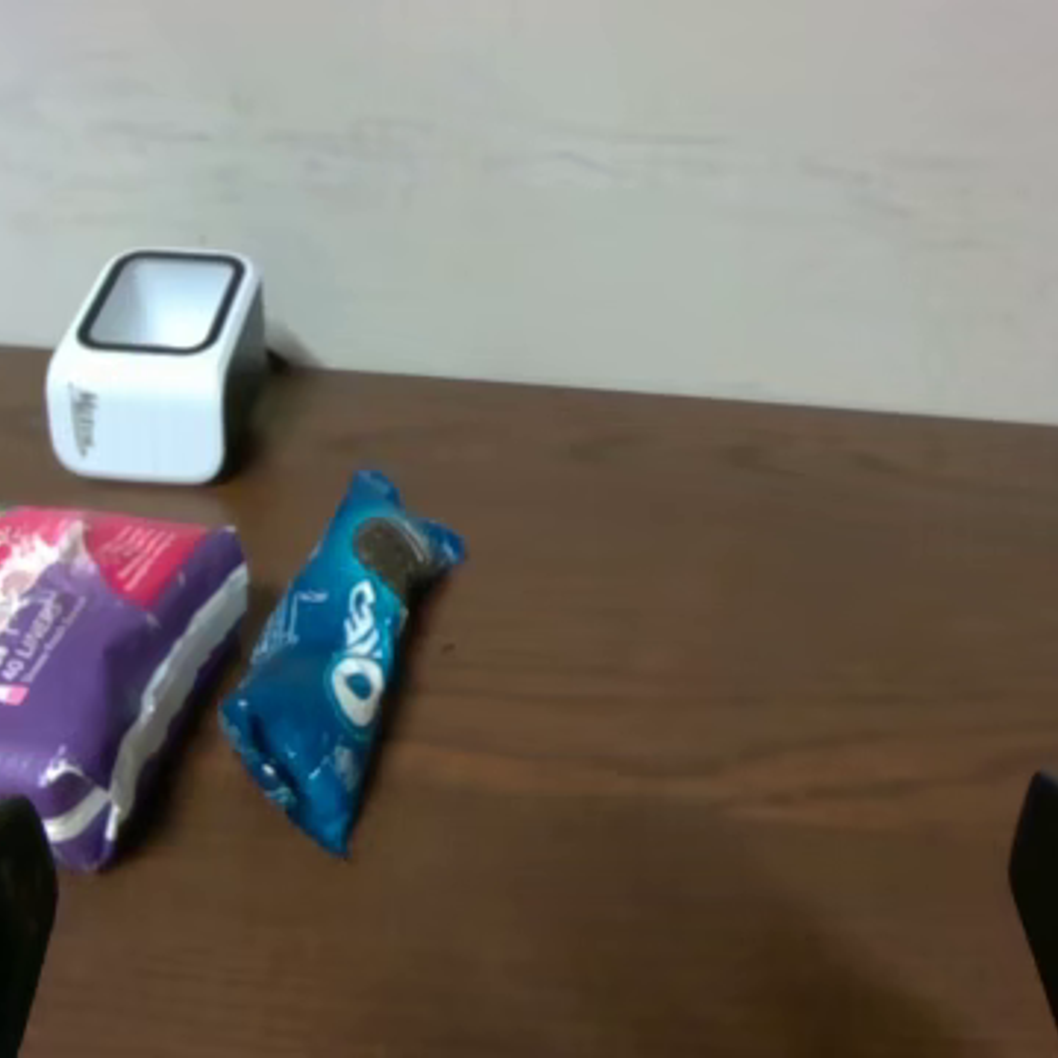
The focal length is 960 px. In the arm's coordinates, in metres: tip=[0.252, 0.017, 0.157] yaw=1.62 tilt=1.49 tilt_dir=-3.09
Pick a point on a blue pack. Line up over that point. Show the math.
Blue pack: pixel (304, 703)
Where the gripper would land: below the picture
Gap right in the picture ≈ -0.064 m
Gap up in the picture ≈ 0.169 m
Picture right, in the arm's axes = (cos(yaw), sin(yaw)) = (cos(1.62), sin(1.62)) = (-0.049, 0.999)
Picture up, in the arm's axes = (-sin(yaw), cos(yaw)) = (-0.999, -0.049)
Move = gap right × picture right + gap up × picture up = -0.064 × (-0.049, 0.999) + 0.169 × (-0.999, -0.049) = (-0.166, -0.072) m
Target = tip + move = (0.252, 0.017) + (-0.166, -0.072) = (0.086, -0.055) m
Distance to move = √((-0.166)² + (-0.072)²) = 0.181 m
Lined up to begin with (within 0.02 m)? 0.181 ≥ 0.02, so no
